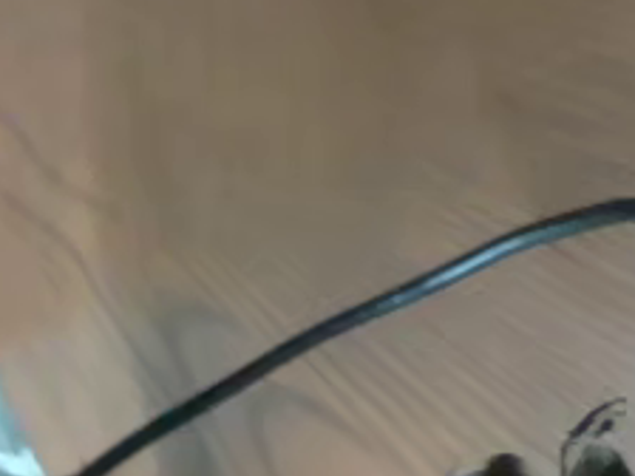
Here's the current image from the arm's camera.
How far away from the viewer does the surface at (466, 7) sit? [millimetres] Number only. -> 252
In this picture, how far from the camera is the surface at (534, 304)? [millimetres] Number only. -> 241
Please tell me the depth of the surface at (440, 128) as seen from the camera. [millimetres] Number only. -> 269
